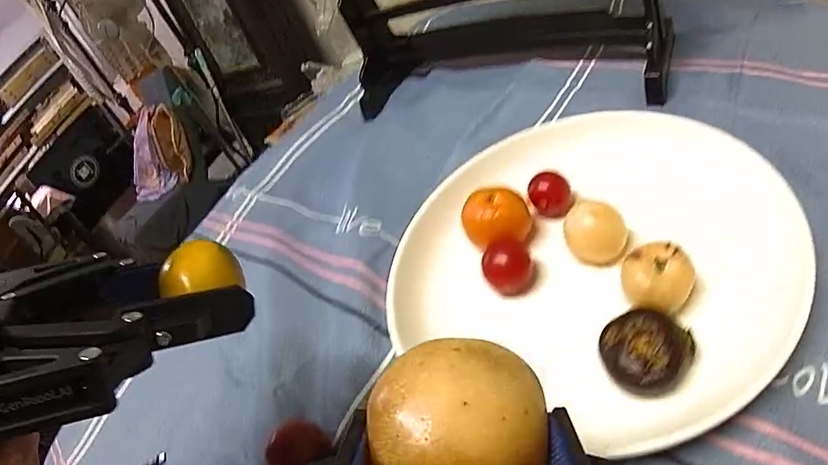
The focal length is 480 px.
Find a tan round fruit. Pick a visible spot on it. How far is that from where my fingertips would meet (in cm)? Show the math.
Where the fingertips would meet: at (468, 432), depth ≈ 12.9 cm
Tan round fruit: at (455, 412), depth ≈ 10.3 cm
Forward = object depth - fingertip depth = 10.3 - 12.9 = -2.6 cm
Right of the fingertips ≈ -0.3 cm
Down from the fingertips ≈ -1.2 cm
Distance = sqrt(forward^2 + right^2 + down^2) = sqrt((-2.6)^2 + (-0.3)^2 + (-1.2)^2) = 2.9 cm
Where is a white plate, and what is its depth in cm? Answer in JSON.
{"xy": [685, 183], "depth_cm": 29.1}
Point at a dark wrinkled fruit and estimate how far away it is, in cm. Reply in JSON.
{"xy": [646, 348], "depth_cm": 21.7}
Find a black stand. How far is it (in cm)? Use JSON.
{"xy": [390, 59], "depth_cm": 55.4}
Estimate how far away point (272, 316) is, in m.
0.377
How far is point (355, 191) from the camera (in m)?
0.446
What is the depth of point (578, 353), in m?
0.258
